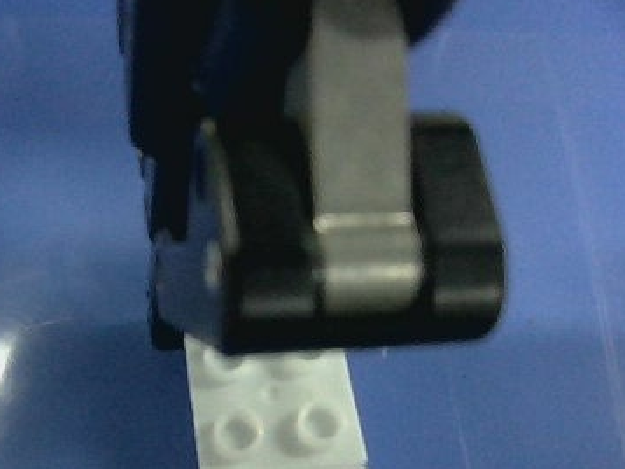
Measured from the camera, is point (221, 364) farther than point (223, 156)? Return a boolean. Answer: True
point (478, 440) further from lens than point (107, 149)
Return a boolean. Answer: False
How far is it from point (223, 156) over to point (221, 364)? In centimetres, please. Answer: 9.1
